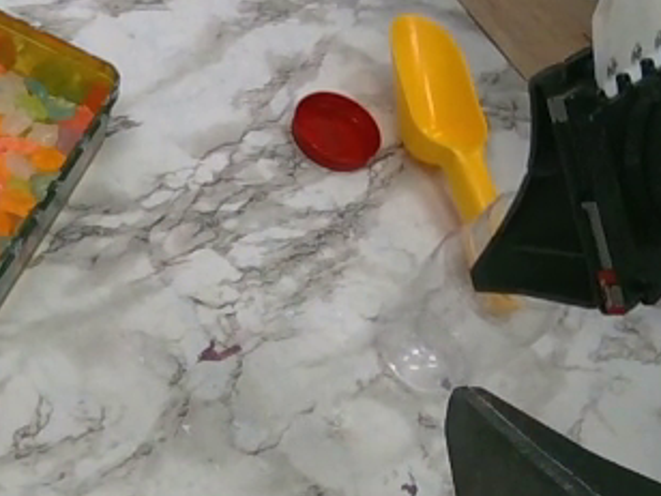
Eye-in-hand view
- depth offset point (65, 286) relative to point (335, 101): -161 millimetres.
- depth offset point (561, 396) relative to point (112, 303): 95 millimetres.
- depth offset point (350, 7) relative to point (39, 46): 218 millimetres.
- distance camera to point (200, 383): 457 millimetres.
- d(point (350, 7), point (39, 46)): 298 millimetres.
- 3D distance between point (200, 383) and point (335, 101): 251 millimetres.
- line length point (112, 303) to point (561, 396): 294 millimetres.
